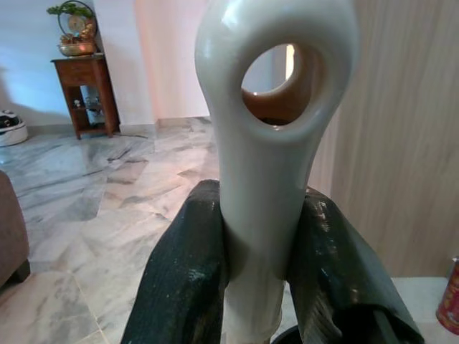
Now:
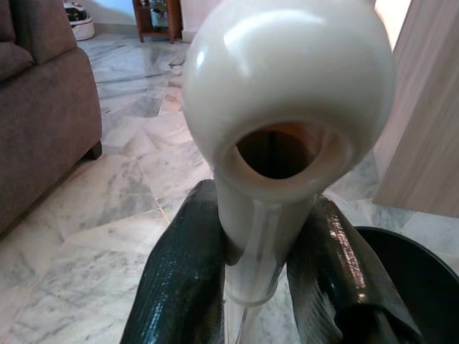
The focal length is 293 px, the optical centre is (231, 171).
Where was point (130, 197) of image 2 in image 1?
[62, 323]
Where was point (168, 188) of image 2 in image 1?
[109, 301]
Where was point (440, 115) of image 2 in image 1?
[355, 189]
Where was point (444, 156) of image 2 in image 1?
[370, 224]
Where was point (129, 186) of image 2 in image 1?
[62, 309]
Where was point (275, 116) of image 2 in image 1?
moved
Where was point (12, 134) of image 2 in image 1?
out of view
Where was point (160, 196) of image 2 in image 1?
[100, 314]
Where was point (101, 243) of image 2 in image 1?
out of view
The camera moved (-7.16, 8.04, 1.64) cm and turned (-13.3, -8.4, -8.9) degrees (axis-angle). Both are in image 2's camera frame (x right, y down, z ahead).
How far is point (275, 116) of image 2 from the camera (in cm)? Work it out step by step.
Same point in image 1: it moved, so can't triangulate
Depth ≈ 7.2 cm
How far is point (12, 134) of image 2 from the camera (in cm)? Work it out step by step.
Same point in image 1: out of view, so can't triangulate
Depth ≈ 83.9 cm
